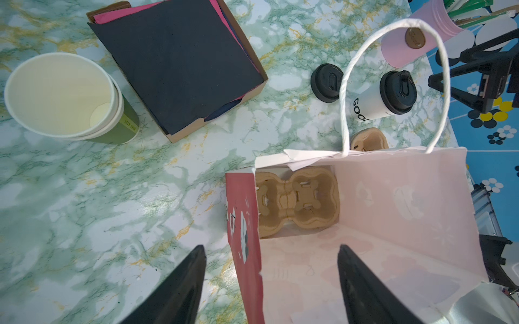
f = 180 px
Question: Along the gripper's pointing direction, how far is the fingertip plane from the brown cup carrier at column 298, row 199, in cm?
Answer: 21.7

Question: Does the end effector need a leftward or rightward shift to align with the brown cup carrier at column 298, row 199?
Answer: right

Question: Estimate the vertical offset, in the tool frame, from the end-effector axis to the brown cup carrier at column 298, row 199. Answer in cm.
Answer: 14.9 down

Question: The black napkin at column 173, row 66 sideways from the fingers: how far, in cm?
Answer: 16.0 left

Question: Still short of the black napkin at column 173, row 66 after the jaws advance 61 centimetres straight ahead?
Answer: no

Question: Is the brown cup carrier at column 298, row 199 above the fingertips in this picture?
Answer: yes

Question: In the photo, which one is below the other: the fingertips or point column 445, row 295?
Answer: point column 445, row 295

